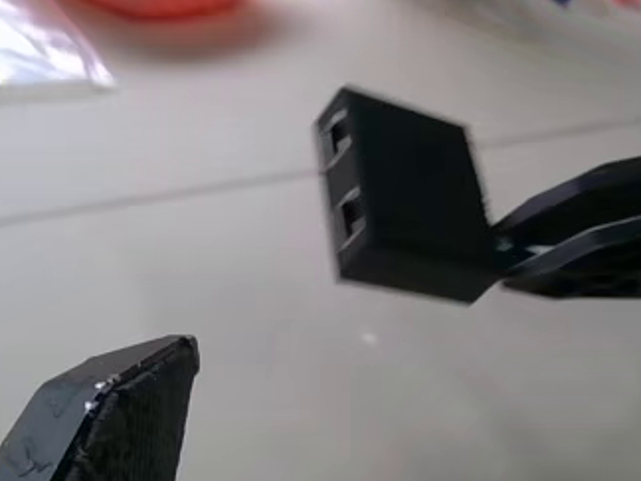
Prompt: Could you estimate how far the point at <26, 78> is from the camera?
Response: Approximately 36.5 cm

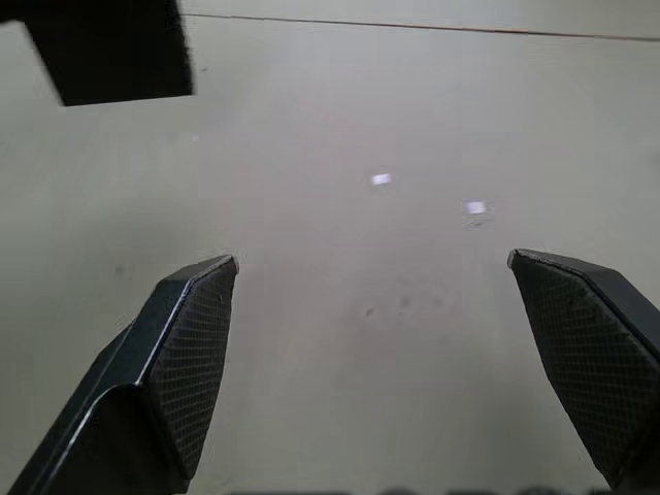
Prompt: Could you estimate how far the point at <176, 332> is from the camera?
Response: Approximately 6.5 cm

